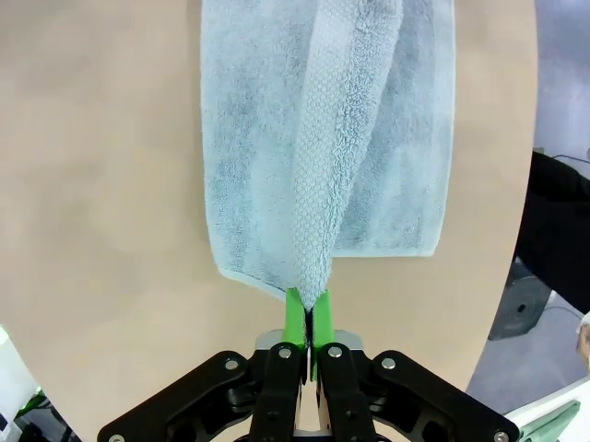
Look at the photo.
From the camera, how far is the point at <201, 119>?
~21.6 cm
What distance separates the point at <166, 247> from the point at <442, 115>?
~24.3 cm
Tell me the distance between the point at <147, 111> and the point at <201, 119>.
~4.4 cm
How far apart, point to point, are the point at <556, 102> and the point at <115, 48>?
~160.7 cm
